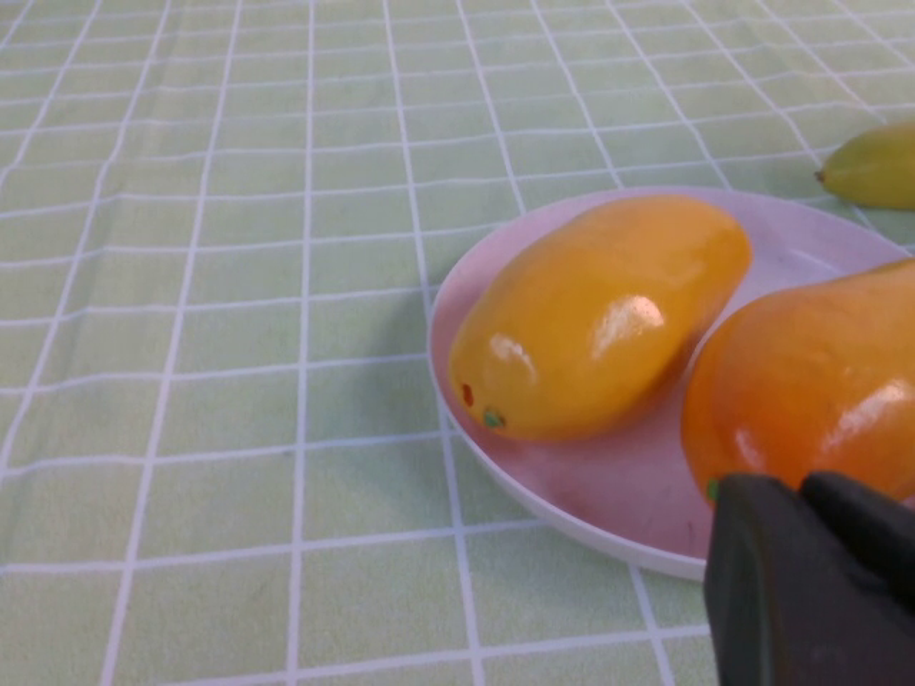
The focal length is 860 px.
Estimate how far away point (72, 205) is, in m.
0.40
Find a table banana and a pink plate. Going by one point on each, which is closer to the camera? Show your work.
Table banana: pixel (875, 163), depth ≈ 36.2 cm
Pink plate: pixel (572, 493), depth ≈ 26.5 cm
Comparison: 26.5 < 36.2
Answer: pink plate
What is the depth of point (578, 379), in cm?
24.4
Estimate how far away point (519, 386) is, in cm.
24.5
